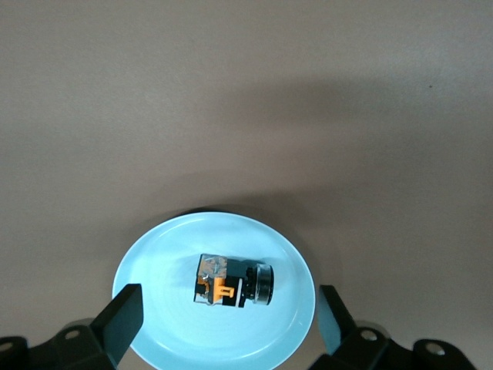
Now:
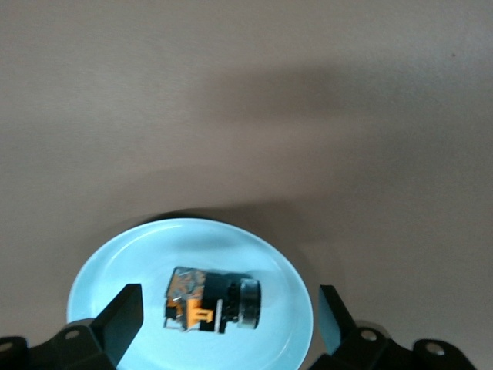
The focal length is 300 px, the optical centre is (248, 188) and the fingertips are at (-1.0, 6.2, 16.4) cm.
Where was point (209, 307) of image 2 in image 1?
[231, 285]
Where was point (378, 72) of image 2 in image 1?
[368, 86]
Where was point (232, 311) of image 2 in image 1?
[250, 289]
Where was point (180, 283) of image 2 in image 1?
[207, 265]
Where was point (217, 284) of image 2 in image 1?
[237, 267]
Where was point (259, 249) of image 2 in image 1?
[271, 239]
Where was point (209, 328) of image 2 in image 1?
[230, 303]
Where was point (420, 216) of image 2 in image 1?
[405, 213]
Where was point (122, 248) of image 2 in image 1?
[158, 237]
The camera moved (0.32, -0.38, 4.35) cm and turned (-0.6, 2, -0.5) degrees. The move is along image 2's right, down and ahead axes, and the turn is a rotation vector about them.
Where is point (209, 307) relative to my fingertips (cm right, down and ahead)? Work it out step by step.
In image 1: (231, 285)
Lens distortion: small
With the camera's turn undone = (231, 285) rotated by (0.6, -2, 0.5) degrees = (220, 282)
Disparity in y = 282 - 307 = -25 px
Pixels from centre = 282 - 188 = 94 px
Depth = (focal length · move down - pixels from centre · move ahead) / disparity = (300 · (-0.38) - 94 · 4.35) / (-25) = (-114 - 408.9) / (-25) = -522.9 / (-25) = 20.9 cm
Right of the camera = (x - centre x) · depth / focal length = (209 - 248) · 20.9 / 300 = -2.7 cm
Down from the camera = (y - centre y) · depth / focal length = (307 - 188) · 20.9 / 300 = 8.3 cm
From the fingertips = (right, down, depth) - fingertips = (-2.7, 8.3, 20.9) - (-1.0, 6.2, 16.4) = (-1.7, 2.1, 4.5) cm
If I closed now, would that point be between the fingertips? no
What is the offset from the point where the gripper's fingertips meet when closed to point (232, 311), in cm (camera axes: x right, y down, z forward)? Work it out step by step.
In image 1: (250, 289)
Lens distortion: small
With the camera's turn undone = (250, 289) rotated by (0.6, -2, 0.5) degrees = (239, 286)
Disparity in y = 286 - 311 = -25 px
Pixels from centre = 286 - 188 = 98 px
Depth = (focal length · move down - pixels from centre · move ahead) / disparity = (300 · (-0.38) - 98 · 4.35) / (-25) = (-114 - 426.3) / (-25) = -540.3 / (-25) = 21.6 cm
Right of the camera = (x - centre x) · depth / focal length = (232 - 248) · 21.6 / 300 = -1.2 cm
Down from the camera = (y - centre y) · depth / focal length = (311 - 188) · 21.6 / 300 = 8.9 cm
From the fingertips = (right, down, depth) - fingertips = (-1.2, 8.9, 21.6) - (-1.0, 6.2, 16.4) = (-0.2, 2.7, 5.2) cm
If I closed now, would that point be between the fingertips? no
